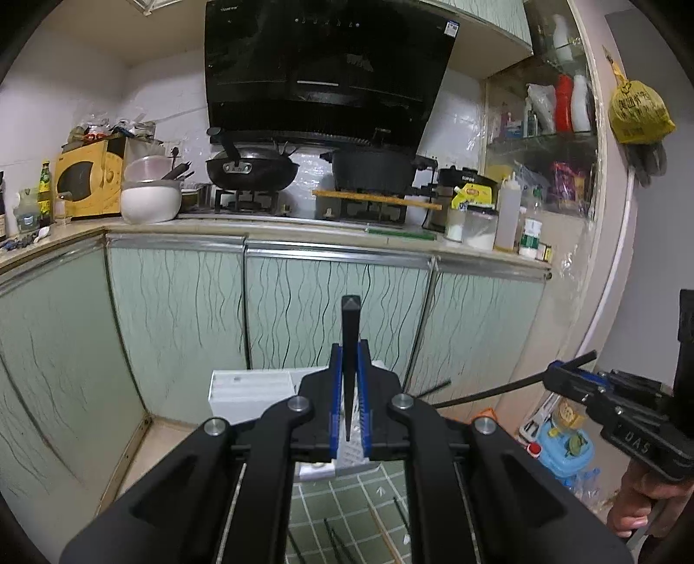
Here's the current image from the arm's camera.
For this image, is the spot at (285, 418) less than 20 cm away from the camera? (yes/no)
Yes
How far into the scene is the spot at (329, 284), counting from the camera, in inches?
Around 24.6 in
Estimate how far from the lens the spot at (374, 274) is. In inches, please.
Around 24.7 in
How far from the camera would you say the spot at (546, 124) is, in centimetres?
Around 64.9 cm
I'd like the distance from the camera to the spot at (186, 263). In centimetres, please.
Around 56.8 cm
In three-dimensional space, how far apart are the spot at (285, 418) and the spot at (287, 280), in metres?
Around 0.555 m
